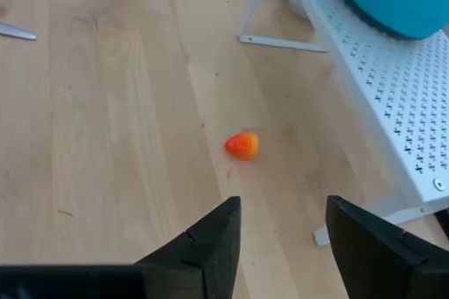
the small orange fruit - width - 3.6 centimeters
